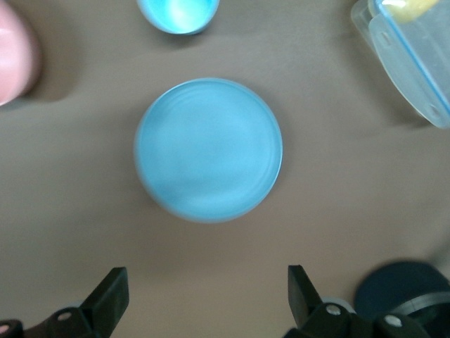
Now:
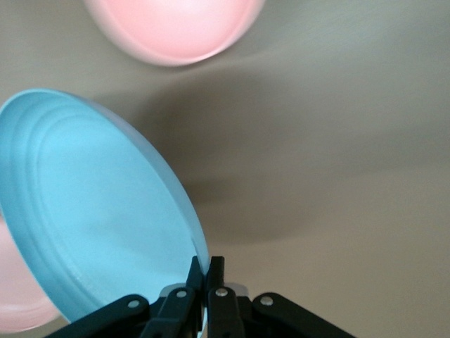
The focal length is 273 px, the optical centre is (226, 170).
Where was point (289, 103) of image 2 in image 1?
[86, 137]
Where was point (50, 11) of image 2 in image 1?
out of view
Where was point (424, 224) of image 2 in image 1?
[203, 225]
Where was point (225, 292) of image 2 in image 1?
on the gripper
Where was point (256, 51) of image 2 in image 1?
[56, 100]
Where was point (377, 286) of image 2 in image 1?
[183, 275]
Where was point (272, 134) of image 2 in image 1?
[78, 159]
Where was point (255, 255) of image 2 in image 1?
[85, 251]
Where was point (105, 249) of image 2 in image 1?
out of view
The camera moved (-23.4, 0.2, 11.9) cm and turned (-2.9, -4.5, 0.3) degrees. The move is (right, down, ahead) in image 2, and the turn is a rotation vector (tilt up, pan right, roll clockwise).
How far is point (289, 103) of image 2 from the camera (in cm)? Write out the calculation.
In image 1: (86, 137)
Lens distortion: small
Without the rotation = (86, 137) rotated by (2.9, 4.5, -0.3) degrees = (111, 125)
Shift in x = 111 − 289 = -178 px
Pixels from centre = 111 − 226 = -115 px
Depth = (focal length × move right − pixels from centre × move ahead) ÷ shift = (273 × (-23.4) − (-115) × 11.9) ÷ (-178) = (-6388.2 − (-1368.5)) ÷ (-178) = -5019.7 ÷ (-178) = 28.2 cm
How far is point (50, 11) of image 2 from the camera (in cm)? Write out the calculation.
In image 1: out of view, so can't triangulate
Estimated depth ≈ 26.3 cm
